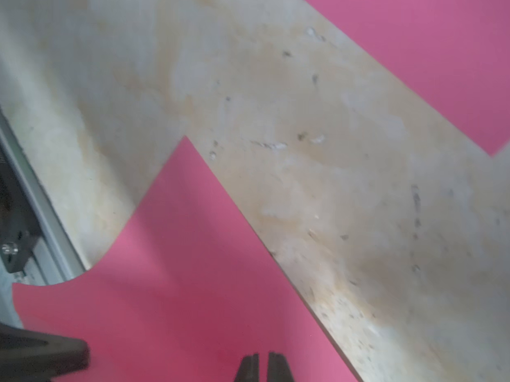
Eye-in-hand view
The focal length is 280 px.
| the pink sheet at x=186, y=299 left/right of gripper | Left |
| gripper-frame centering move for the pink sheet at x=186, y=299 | 2.1 inches left / 1.9 inches down |
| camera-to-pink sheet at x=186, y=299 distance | 7.2 inches |
